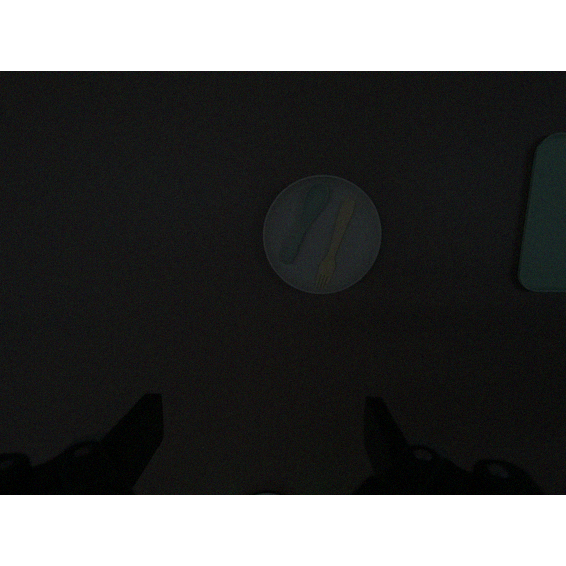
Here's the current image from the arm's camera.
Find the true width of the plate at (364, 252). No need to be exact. 8 inches
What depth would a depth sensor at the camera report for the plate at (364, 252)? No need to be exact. 24 inches
